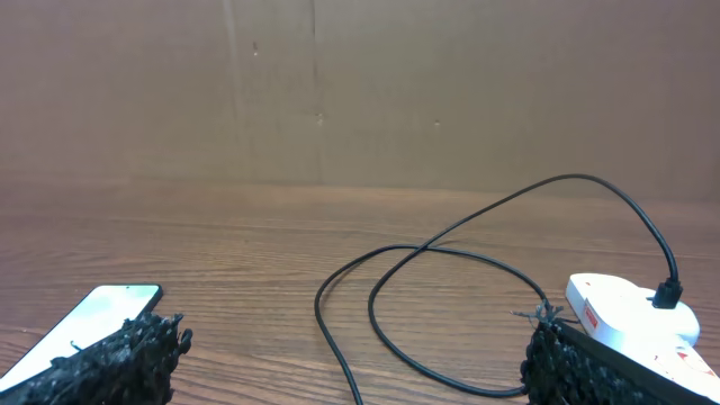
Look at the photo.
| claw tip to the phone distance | 37.4 centimetres. |
